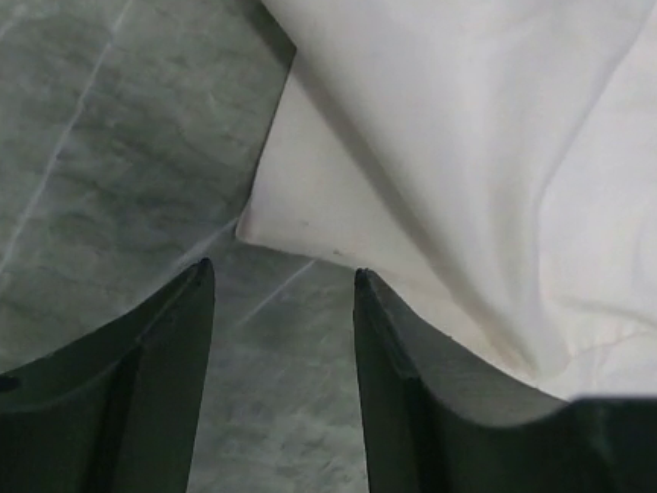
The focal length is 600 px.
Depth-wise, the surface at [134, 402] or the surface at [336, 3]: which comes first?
The surface at [134, 402]
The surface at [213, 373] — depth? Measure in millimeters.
195 millimeters
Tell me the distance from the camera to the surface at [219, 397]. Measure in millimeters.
200 millimeters
